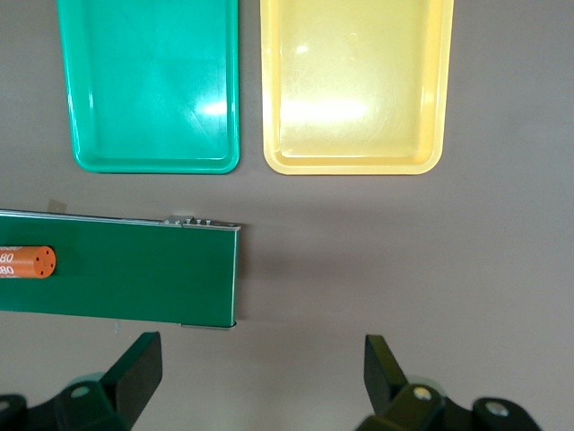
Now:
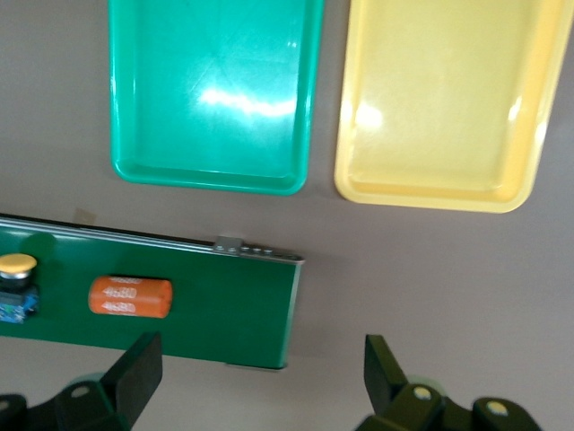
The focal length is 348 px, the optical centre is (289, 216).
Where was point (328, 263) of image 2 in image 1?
[271, 232]
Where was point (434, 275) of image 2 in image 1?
[368, 237]
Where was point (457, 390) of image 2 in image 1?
[404, 344]
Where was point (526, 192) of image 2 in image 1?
[438, 154]
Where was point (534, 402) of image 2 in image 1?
[478, 351]
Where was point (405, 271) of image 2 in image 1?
[341, 235]
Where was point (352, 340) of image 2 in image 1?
[301, 302]
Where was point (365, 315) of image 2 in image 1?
[309, 278]
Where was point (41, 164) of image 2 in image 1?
[17, 163]
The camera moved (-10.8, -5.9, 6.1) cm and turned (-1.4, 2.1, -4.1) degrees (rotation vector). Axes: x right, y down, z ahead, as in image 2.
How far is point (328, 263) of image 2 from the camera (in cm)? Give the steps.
Same point in image 1: (271, 232)
Lens distortion: small
With the camera's turn undone = (271, 232) rotated by (1.4, -2.1, 4.1) degrees = (257, 222)
Parallax in x = 257 - 328 = -71 px
Pixels from centre = 257 - 289 = -32 px
Depth = (focal length * move right - pixels from centre * move ahead) / parallax = (348 * (-10.8) - (-32) * 6.1) / (-71) = (-3758.4 - (-195.2)) / (-71) = -3563.2 / (-71) = 50.2 cm
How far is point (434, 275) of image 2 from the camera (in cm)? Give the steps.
Same point in image 1: (368, 237)
Lens distortion: small
With the camera's turn undone = (368, 237) rotated by (1.4, -2.1, 4.1) degrees = (353, 233)
Parallax in x = 353 - 434 = -81 px
Pixels from centre = 353 - 289 = 64 px
Depth = (focal length * move right - pixels from centre * move ahead) / parallax = (348 * (-10.8) - 64 * 6.1) / (-81) = (-3758.4 - 390.4) / (-81) = -4148.8 / (-81) = 51.2 cm
